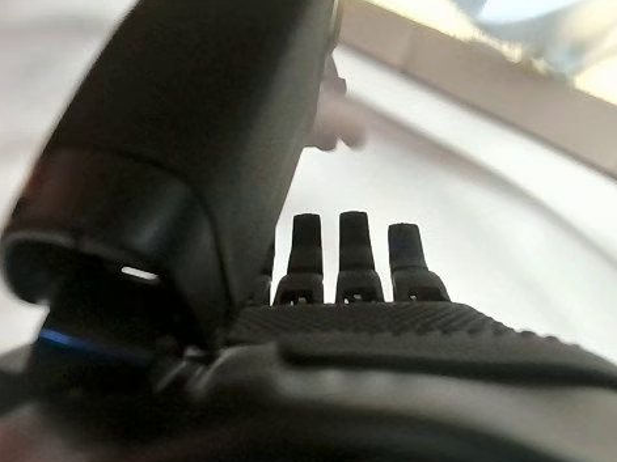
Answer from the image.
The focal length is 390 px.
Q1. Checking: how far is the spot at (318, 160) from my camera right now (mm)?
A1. approx. 355 millimetres

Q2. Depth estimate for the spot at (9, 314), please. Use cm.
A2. approx. 47.0 centimetres

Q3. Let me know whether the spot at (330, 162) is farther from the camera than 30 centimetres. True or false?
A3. true

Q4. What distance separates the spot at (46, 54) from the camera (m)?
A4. approx. 0.404 metres

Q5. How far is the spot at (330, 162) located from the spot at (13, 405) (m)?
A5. approx. 0.318 metres

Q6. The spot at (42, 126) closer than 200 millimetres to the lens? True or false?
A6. false

